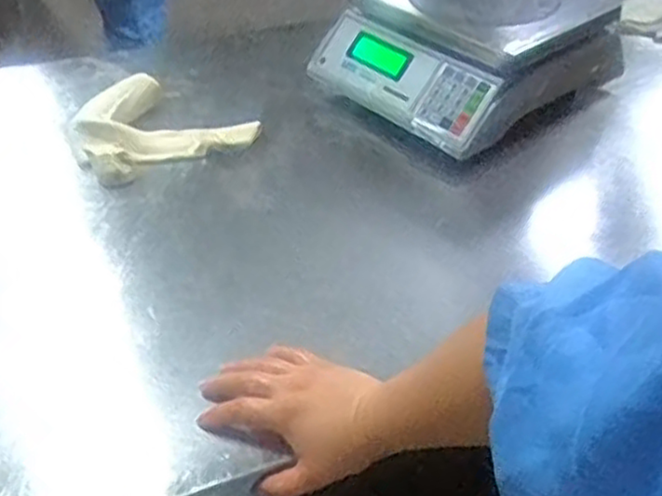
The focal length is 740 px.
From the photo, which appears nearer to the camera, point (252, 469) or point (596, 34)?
point (252, 469)

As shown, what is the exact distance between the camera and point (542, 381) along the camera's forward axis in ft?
1.059

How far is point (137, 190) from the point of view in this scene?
83.1 cm

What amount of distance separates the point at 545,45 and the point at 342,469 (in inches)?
22.14

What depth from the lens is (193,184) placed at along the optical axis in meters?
0.850

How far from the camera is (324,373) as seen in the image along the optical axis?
580mm

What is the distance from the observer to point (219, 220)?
2.630 ft

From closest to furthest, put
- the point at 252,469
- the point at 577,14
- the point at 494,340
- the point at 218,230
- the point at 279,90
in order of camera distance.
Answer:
the point at 494,340 → the point at 252,469 → the point at 218,230 → the point at 577,14 → the point at 279,90

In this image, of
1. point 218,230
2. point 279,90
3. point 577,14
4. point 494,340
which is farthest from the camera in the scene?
point 279,90

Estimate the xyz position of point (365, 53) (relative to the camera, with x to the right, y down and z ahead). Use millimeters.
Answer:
(44, -245, 936)

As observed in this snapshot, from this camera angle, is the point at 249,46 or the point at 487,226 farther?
the point at 249,46

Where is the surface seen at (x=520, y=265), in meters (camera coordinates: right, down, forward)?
(0.197, 0.018, 0.756)

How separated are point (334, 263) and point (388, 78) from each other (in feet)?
0.991

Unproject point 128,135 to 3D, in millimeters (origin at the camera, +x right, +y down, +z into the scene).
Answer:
(-238, -132, 889)

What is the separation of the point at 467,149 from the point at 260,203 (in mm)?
242

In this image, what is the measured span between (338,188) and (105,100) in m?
0.320

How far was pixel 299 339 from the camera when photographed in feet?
2.200

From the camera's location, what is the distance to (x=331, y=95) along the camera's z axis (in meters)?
0.975

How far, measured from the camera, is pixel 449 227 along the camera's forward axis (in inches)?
31.53

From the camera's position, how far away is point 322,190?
846 millimetres

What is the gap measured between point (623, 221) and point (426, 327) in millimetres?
320

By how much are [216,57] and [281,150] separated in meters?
0.279

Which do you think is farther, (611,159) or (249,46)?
(249,46)
